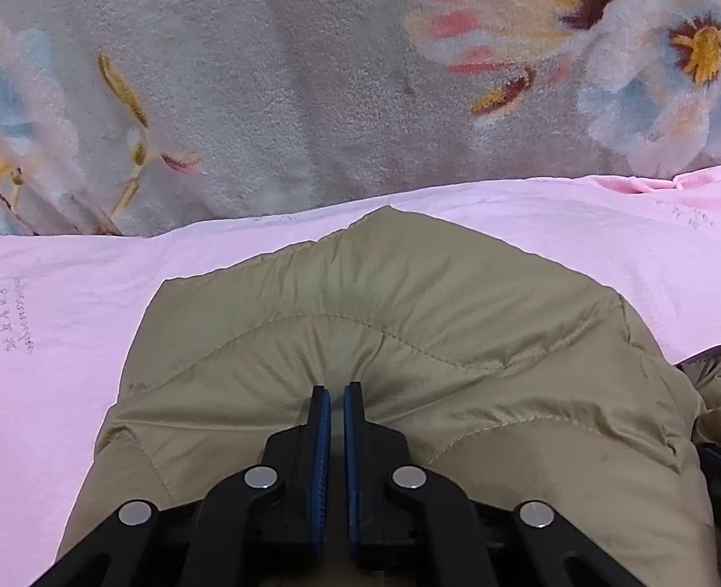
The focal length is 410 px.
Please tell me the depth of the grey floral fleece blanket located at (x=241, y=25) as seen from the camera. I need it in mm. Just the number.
212
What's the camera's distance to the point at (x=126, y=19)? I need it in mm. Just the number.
194
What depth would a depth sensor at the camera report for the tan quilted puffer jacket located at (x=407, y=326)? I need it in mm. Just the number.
126
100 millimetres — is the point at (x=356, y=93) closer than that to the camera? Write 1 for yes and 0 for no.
0
